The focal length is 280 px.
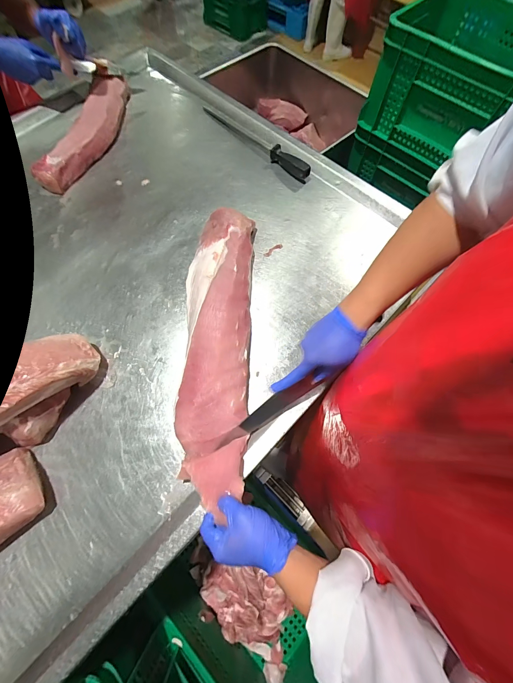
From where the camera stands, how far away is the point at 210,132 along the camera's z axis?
0.821 m

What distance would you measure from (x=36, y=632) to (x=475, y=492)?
630 mm

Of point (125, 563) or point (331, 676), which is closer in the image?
point (331, 676)

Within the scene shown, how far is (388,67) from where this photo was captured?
32.91 inches

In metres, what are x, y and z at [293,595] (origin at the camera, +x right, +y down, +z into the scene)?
(0.043, 0.301, 0.335)

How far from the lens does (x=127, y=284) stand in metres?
0.650

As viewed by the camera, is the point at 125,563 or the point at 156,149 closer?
the point at 125,563

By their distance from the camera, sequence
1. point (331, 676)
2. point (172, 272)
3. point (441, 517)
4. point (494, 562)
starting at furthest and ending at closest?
point (172, 272), point (331, 676), point (441, 517), point (494, 562)

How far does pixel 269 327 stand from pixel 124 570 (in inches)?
18.64

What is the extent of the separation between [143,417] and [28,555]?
268mm

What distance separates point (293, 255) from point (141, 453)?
1.729 ft

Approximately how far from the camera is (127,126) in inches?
33.51

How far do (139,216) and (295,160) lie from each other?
0.428m

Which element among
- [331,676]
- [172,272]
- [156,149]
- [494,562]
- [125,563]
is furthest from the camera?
[156,149]

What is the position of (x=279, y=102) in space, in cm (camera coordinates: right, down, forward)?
(11.3, -116.5, 138.0)

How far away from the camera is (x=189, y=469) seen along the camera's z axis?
0.446 m

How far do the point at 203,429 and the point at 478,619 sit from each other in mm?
395

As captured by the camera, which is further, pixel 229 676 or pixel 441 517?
pixel 229 676

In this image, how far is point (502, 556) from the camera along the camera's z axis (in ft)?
0.496

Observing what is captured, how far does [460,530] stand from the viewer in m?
0.175

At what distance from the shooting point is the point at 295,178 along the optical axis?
29.19 inches

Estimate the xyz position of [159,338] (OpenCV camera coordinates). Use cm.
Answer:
(-20.5, -0.7, 60.1)

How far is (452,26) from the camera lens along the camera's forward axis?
862 millimetres
